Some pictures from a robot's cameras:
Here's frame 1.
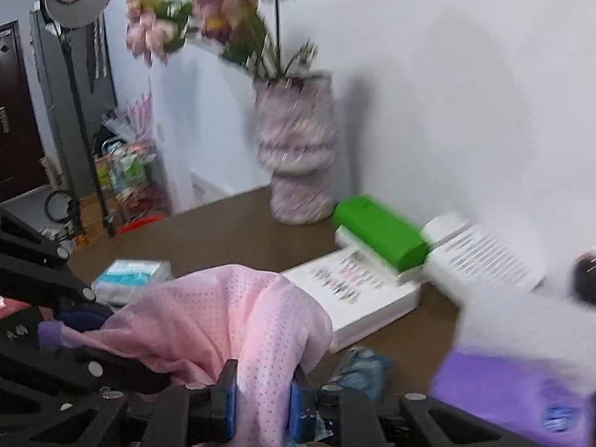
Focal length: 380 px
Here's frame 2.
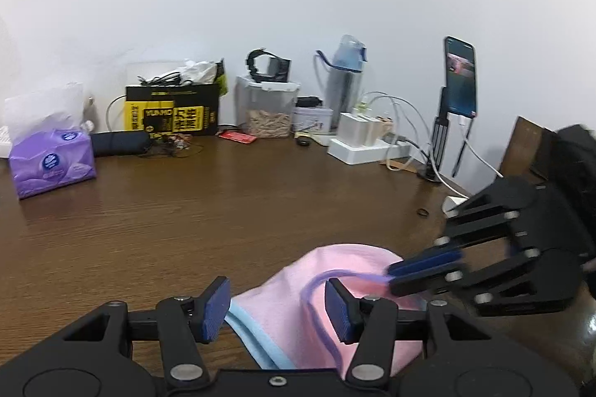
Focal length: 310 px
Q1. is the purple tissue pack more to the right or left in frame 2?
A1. left

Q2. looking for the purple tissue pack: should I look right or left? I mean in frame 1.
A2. right

